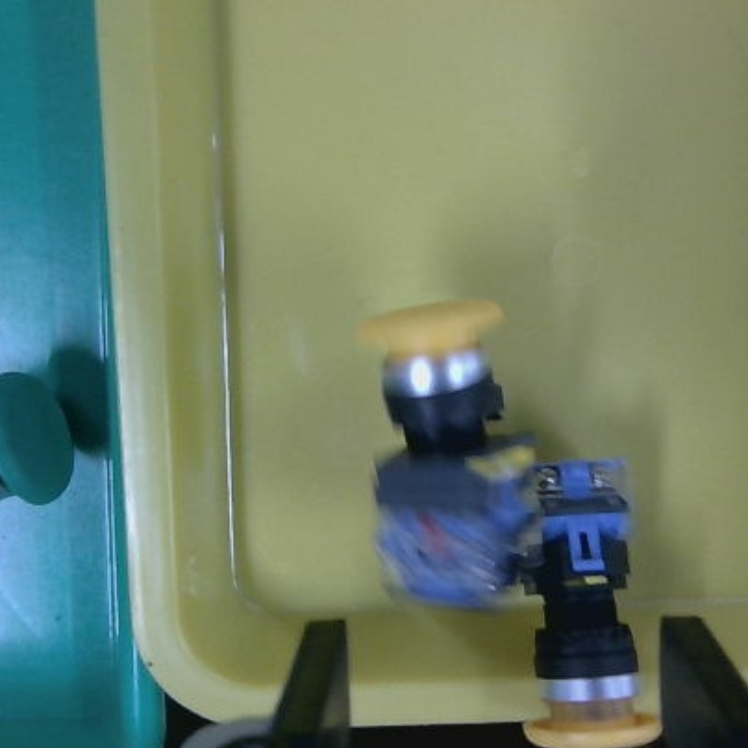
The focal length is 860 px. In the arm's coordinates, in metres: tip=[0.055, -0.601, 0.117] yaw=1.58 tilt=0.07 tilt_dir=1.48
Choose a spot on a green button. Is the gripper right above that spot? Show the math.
Green button: at (24, 428)
Where the gripper would land: (471, 556)
Error right in the picture: about -0.119 m
Error up in the picture: about 0.031 m
Picture right, in the arm's axes = (cos(yaw), sin(yaw)) = (cos(1.58), sin(1.58)) = (-0.009, 1.000)
Picture up, in the arm's axes = (-sin(yaw), cos(yaw)) = (-1.000, -0.009)
Move = error right * picture right + error up * picture up = -0.119 * (-0.009, 1.000) + 0.031 * (-1.000, -0.009) = (-0.030, -0.119) m
New position = tip + move = (0.055, -0.601) + (-0.030, -0.119) = (0.025, -0.720) m
Length of the move = sqrt((-0.030)^2 + (-0.119)^2) = 0.123 m
Lined up (within 0.02 m)? 0.123 >= 0.02, so no
